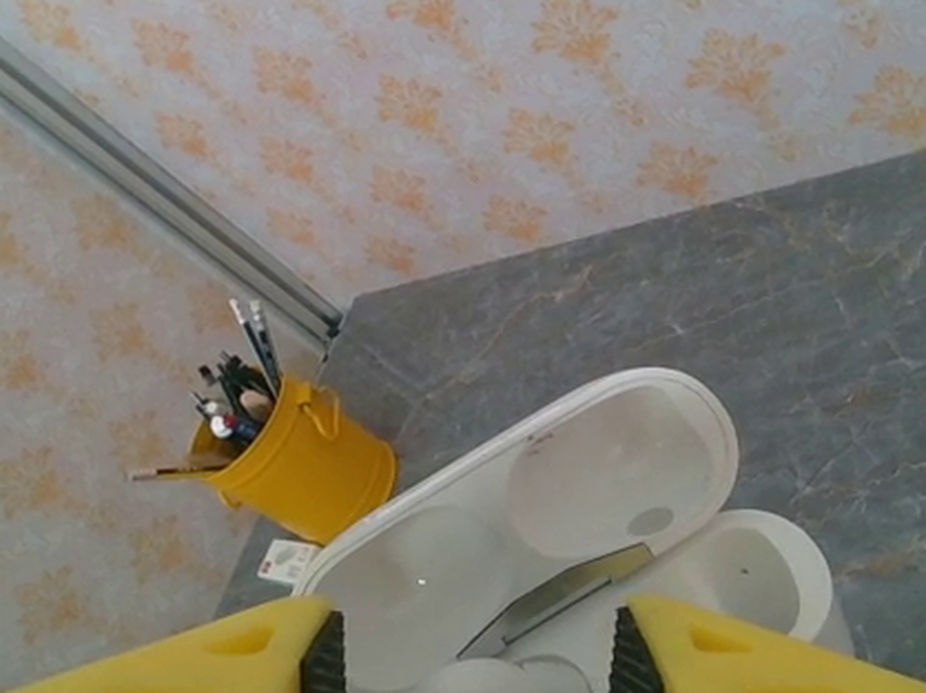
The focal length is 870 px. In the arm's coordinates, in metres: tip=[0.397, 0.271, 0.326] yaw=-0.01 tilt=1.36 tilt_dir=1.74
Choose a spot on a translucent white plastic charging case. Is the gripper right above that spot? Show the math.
Translucent white plastic charging case: pixel (630, 461)
Spot straight below the gripper: (542, 674)
Error right in the image ≈ 0.018 m
Error up in the image ≈ 0.020 m
Image right, in the arm's axes = (cos(yaw), sin(yaw)) = (cos(-0.01), sin(-0.01)) = (1.000, -0.010)
Image up, in the arm's axes = (-sin(yaw), cos(yaw)) = (0.010, 1.000)
Move = error right × image right + error up × image up = 0.018 × (1.000, -0.010) + 0.020 × (0.010, 1.000) = (0.018, 0.020) m
Target = tip + move = (0.397, 0.271) + (0.018, 0.020) = (0.415, 0.291) m
Length of the move = √(0.018² + 0.020²) = 0.027 m
Lined up (within 0.02 m)? 0.027 ≥ 0.02, so no
